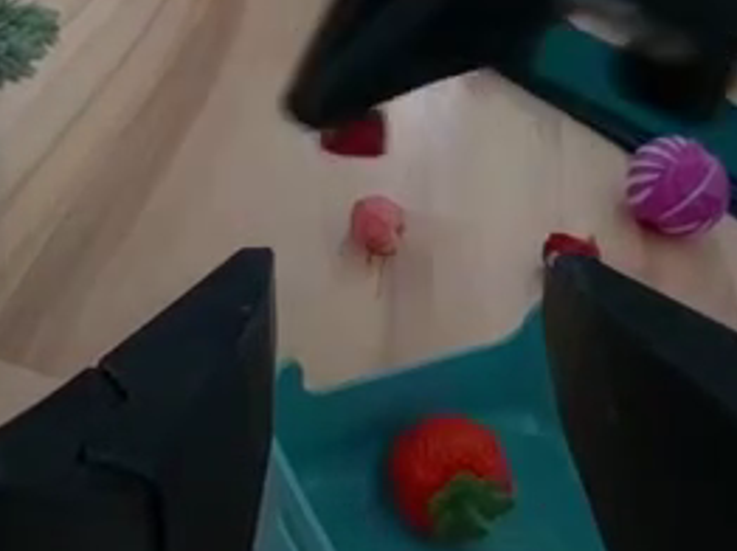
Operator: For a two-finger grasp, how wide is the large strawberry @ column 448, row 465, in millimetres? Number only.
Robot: 39
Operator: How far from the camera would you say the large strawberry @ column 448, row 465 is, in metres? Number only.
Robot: 0.292
